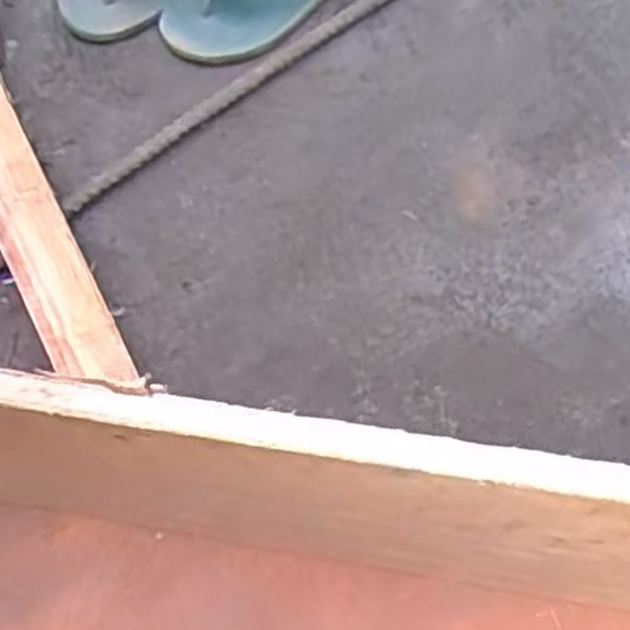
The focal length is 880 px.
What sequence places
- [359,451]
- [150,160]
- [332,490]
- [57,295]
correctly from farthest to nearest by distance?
1. [150,160]
2. [57,295]
3. [332,490]
4. [359,451]

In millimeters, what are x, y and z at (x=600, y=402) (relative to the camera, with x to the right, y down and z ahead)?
(239, 73, 726)

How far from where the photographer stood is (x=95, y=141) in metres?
0.87

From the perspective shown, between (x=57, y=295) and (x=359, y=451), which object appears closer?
(x=359, y=451)

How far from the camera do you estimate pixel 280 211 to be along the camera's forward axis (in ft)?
2.71

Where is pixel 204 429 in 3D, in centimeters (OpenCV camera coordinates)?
(-4.9, 5.1, 39.0)

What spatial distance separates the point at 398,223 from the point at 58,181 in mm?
314

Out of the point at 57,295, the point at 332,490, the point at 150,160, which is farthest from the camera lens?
the point at 150,160

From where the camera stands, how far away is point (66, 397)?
15.87 inches

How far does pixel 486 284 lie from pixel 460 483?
0.42 m

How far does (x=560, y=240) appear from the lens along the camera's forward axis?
79.3cm

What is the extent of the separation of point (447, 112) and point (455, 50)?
0.241 ft

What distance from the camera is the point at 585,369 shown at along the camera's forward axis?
0.74 meters

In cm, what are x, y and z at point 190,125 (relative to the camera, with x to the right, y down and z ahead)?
(-11.6, -17.6, 85.4)

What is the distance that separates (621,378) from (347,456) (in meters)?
0.43

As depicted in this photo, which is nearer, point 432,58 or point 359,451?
point 359,451

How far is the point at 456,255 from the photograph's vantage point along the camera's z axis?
2.609 ft

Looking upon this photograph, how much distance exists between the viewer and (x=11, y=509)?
0.63 meters

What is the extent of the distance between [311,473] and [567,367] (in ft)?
1.32

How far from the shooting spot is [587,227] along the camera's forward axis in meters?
0.80

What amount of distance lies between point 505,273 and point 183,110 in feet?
1.10

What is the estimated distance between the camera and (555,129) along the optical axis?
0.85 meters

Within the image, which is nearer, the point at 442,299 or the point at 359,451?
the point at 359,451
